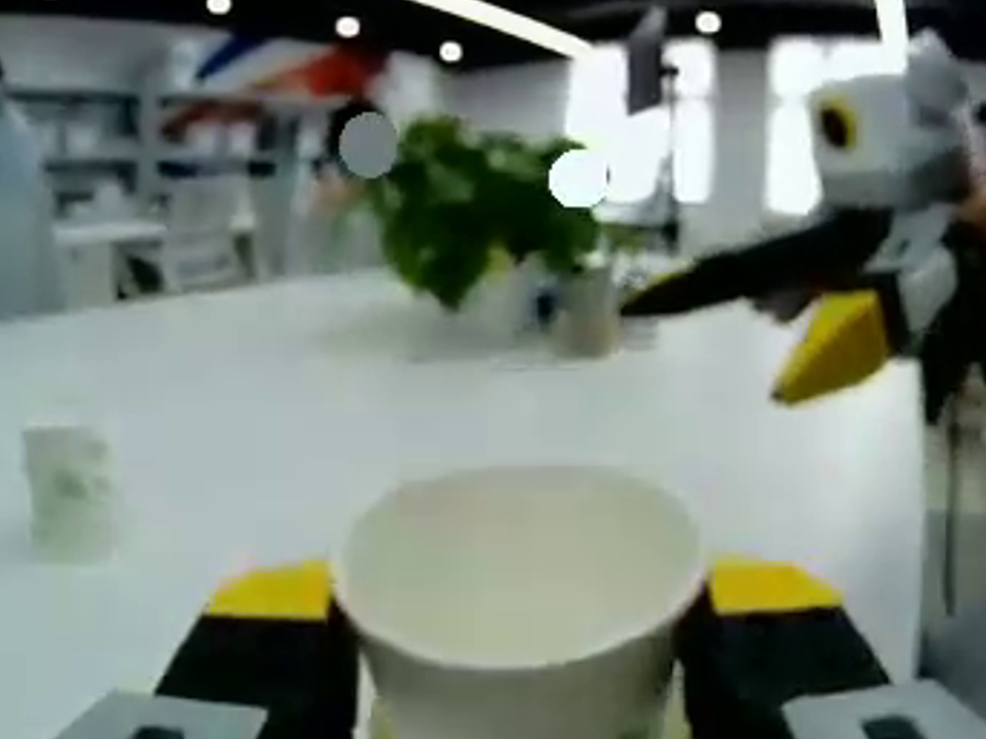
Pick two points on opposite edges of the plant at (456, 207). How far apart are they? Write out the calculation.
Actual span ≈ 22.9 cm
Edges: (383, 232), (547, 178)
Apparent span = √((547 − 383)² + (232 − 178)²) = 173 px
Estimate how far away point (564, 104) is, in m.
5.975
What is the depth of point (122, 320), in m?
0.858
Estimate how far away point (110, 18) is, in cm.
397.4
